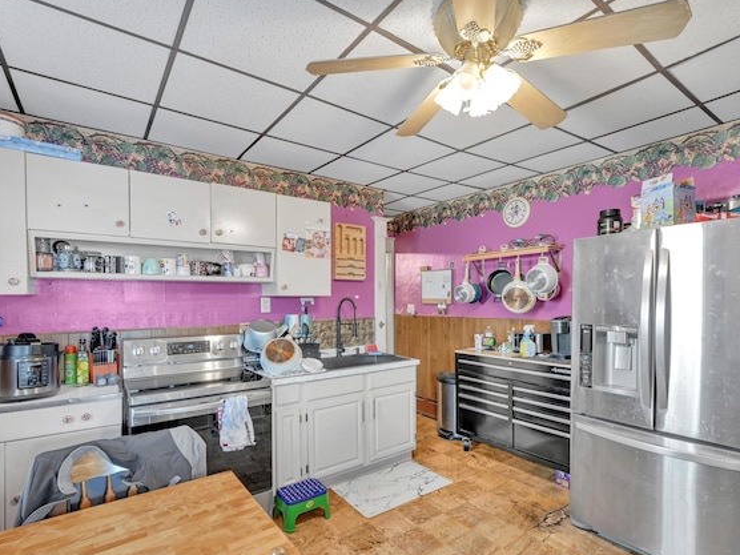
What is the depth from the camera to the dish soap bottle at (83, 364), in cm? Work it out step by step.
Opposite edges: (83, 337), (82, 386)
Real size across the view ≈ 30.0 cm
Size in pixels = sqrt((83 - 82)^2 + (386 - 337)^2) = 49 px
Focal length ≈ 400 px
Depth = focal length * real size / size in pixels = 400 * 30.0 / 49 = 244.9 cm
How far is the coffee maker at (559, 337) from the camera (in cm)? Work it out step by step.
Opposite edges: (562, 316), (562, 358)
Real size across the view ≈ 33.8 cm
Size in pixels = 358 - 316 = 42 px
Depth = focal length * real size / size in pixels = 400 * 33.8 / 42 = 321.9 cm
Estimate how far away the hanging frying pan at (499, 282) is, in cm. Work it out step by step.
Opposite edges: (508, 269), (490, 293)
Real size across the view ≈ 30.4 cm
Size in pixels = sqrt((508 - 490)^2 + (293 - 269)^2) = 30 px
Depth = focal length * real size / size in pixels = 400 * 30.4 / 30 = 405.3 cm
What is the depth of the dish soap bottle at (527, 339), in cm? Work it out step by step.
Opposite edges: (527, 324), (527, 357)
Real size across the view ≈ 28.0 cm
Size in pixels = 357 - 324 = 33 px
Depth = focal length * real size / size in pixels = 400 * 28.0 / 33 = 339.4 cm
